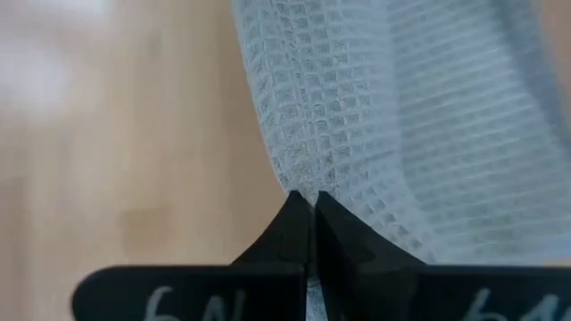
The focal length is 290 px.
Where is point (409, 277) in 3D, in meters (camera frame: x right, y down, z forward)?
(0.016, 0.015, 0.038)

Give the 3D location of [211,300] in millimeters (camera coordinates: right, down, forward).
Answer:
(-9, 17, 35)

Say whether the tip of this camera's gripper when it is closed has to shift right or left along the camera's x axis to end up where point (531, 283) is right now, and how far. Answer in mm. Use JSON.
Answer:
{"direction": "right", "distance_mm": 19}

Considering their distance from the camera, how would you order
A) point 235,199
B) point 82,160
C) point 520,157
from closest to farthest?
point 520,157
point 235,199
point 82,160

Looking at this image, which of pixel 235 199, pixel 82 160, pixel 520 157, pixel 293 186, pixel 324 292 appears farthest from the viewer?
pixel 82 160

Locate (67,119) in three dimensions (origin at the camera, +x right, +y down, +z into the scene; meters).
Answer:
(-0.173, -0.033, 0.225)

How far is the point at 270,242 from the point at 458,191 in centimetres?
11.3

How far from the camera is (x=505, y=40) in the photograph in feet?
0.475

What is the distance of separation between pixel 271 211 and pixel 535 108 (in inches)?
5.75

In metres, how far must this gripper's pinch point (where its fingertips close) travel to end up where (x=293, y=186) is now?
0.012

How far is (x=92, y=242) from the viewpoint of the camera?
210 millimetres

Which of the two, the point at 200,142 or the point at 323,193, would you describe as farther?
the point at 200,142

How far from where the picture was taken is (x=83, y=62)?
22.5 centimetres

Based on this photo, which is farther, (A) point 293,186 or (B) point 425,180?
(B) point 425,180

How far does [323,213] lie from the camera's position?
8.5 cm

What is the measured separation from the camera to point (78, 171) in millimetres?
218

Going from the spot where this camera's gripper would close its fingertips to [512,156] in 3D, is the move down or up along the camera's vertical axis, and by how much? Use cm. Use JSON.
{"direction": "up", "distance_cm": 2.1}

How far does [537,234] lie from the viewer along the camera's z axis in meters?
0.131

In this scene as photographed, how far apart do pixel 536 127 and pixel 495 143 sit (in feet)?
0.063

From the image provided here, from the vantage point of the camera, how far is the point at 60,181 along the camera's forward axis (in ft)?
0.731

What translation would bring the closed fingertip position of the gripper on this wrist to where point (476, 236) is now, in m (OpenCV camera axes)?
(0.079, 0.017, 0.025)

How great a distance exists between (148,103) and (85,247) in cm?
11.7

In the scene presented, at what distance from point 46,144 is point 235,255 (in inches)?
7.20

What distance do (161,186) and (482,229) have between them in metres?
0.189

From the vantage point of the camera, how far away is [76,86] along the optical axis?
22.5 centimetres

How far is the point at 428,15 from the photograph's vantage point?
151 mm

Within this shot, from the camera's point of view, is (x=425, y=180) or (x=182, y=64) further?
(x=182, y=64)
